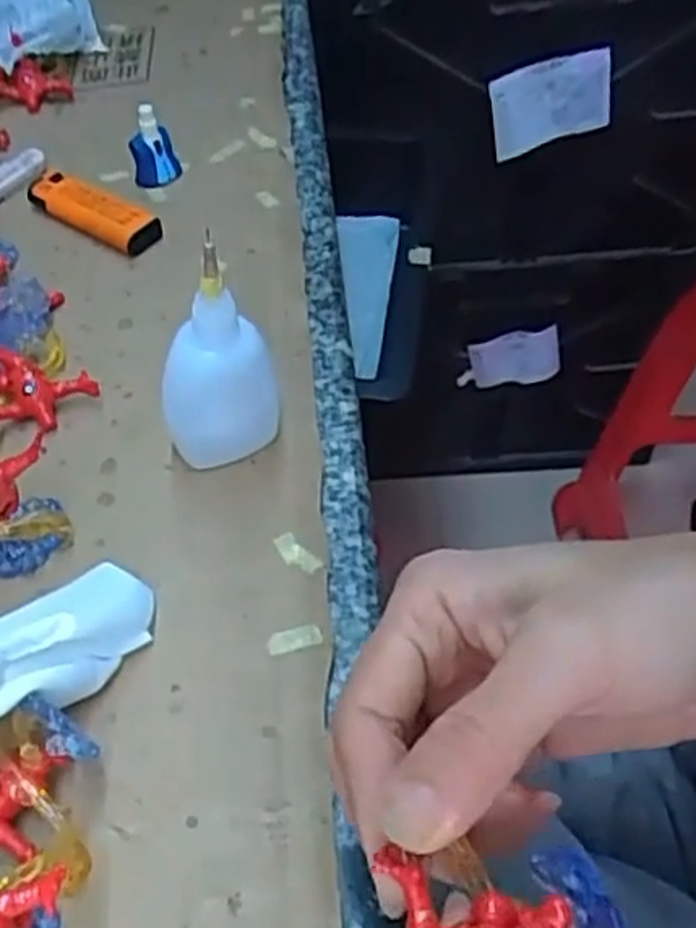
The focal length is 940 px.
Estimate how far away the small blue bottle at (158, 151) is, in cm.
48.6
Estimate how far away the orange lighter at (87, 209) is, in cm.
47.5
